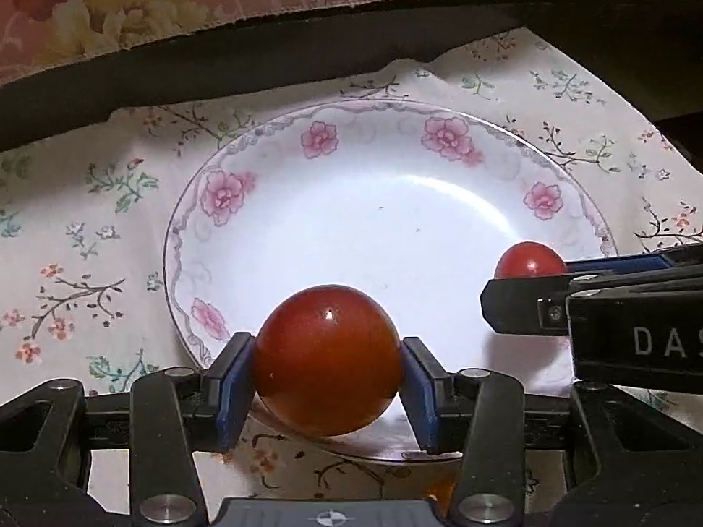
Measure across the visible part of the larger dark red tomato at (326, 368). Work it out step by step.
Actual size: about 3.9 cm
Edges: (323, 285), (330, 436)
Apparent size = sqrt((330 - 323)^2 + (436 - 285)^2) = 151 px
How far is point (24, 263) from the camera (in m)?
0.23
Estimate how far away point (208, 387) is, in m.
0.11
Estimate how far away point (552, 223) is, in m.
0.24
